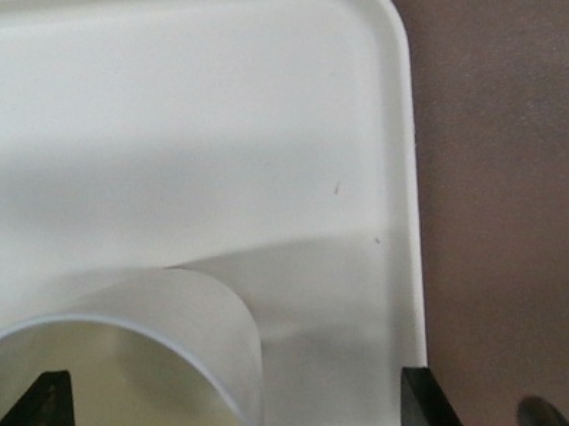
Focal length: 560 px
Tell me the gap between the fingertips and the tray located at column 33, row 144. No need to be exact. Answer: 4 inches
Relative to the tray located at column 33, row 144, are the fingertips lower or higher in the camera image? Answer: lower
